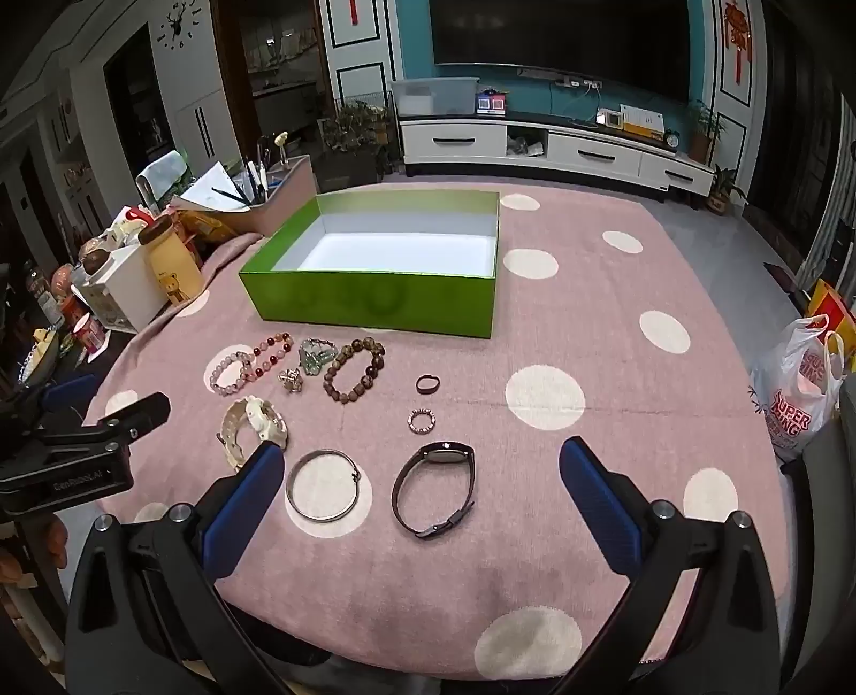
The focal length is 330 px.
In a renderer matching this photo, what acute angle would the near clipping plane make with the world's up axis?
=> 48 degrees
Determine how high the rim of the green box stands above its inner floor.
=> 7 centimeters
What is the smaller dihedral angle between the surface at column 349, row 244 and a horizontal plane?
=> 1 degree
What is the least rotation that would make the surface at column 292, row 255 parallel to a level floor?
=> 87 degrees
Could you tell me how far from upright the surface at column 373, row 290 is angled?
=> 1 degree
